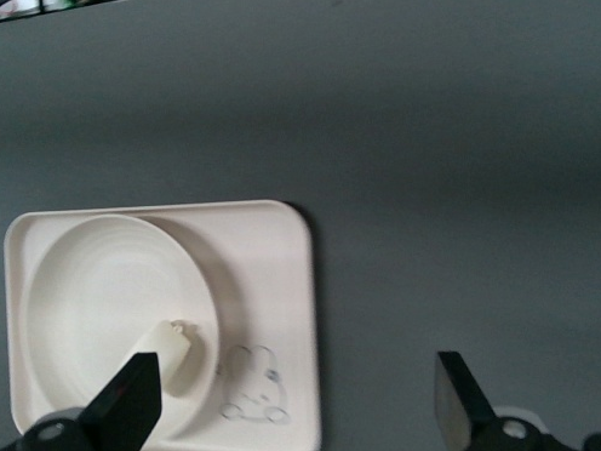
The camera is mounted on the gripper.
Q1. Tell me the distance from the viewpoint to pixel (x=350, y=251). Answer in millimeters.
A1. 374 millimeters

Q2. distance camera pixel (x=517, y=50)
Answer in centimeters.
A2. 32.9 centimeters

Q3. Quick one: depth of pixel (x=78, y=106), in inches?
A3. 17.5 inches

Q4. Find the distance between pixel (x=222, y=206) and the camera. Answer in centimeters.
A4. 40.1 centimeters

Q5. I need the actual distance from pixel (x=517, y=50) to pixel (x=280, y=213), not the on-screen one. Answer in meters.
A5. 0.218 meters

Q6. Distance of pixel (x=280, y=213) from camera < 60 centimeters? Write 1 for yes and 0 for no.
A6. 1

